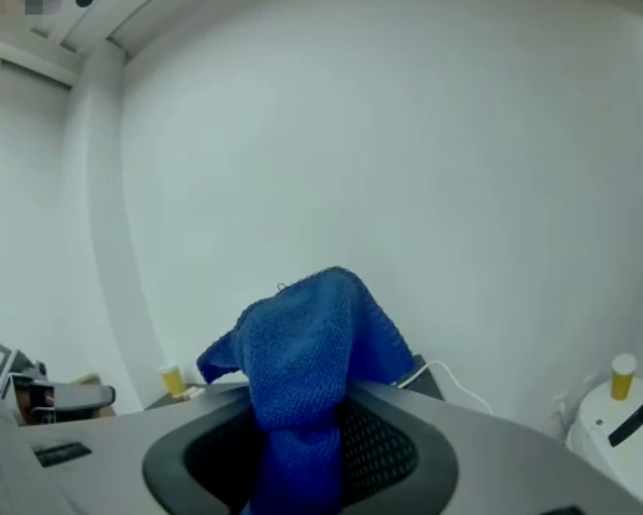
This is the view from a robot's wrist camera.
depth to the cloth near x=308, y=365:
8.2cm
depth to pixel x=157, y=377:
95.1cm
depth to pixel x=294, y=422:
7.3cm
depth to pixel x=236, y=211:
92.1cm
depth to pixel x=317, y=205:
86.5cm
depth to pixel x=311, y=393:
7.7cm
